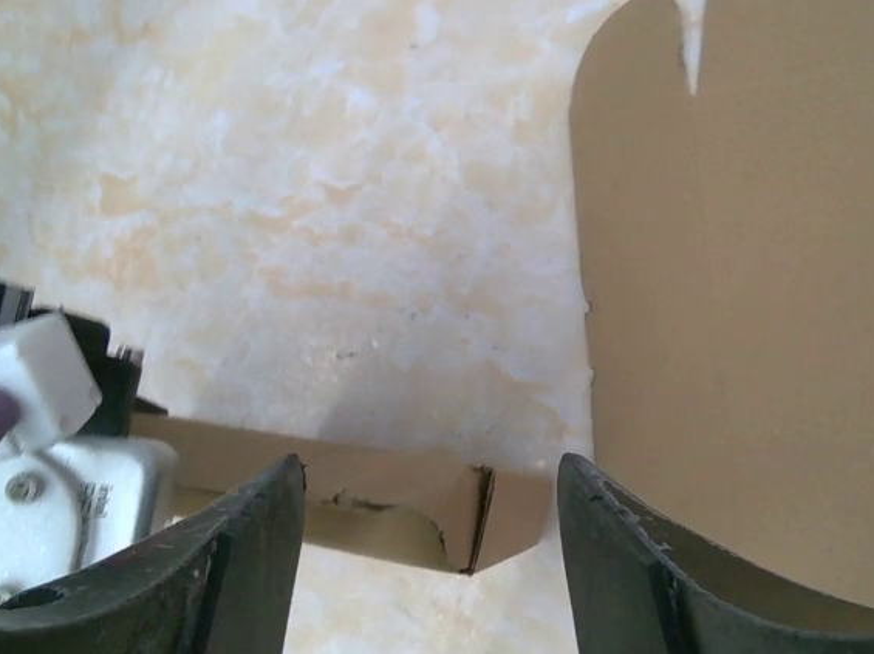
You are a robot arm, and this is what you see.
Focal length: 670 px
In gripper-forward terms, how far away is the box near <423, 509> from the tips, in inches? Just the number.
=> 0.3
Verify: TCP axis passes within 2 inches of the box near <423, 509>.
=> Yes.
